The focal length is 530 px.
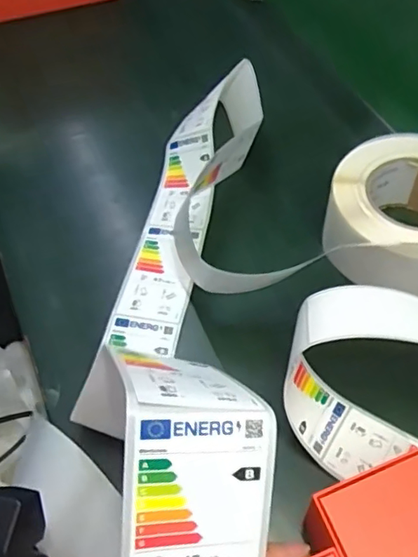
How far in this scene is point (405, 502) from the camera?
27.2cm

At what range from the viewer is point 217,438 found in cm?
18.9

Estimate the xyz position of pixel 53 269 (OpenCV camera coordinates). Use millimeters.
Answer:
(-123, -6, 448)

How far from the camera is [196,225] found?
0.47 meters

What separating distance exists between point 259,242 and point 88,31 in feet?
1.30

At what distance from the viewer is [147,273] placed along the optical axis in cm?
44.1

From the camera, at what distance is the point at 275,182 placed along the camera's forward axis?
0.50m

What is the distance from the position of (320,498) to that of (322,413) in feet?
0.28

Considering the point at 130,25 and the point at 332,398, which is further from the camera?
the point at 130,25

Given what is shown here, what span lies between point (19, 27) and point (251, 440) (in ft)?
2.15

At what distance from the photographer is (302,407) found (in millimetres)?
342

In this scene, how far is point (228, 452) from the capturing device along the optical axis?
0.19m

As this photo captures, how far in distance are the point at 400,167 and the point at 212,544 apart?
351 millimetres

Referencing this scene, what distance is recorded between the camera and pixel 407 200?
0.47 meters

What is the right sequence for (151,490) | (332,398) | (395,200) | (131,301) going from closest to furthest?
(151,490) < (332,398) < (131,301) < (395,200)

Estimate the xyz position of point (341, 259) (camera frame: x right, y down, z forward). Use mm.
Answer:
(103, -14, 398)

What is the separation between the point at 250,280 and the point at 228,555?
0.19 m

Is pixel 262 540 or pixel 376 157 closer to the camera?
pixel 262 540

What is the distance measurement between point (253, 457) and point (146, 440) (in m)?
0.04

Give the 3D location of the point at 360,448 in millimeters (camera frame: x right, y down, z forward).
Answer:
(104, 116, 344)

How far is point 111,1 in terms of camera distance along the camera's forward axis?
69.8 cm

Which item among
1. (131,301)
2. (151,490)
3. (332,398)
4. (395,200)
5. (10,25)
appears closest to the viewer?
(151,490)
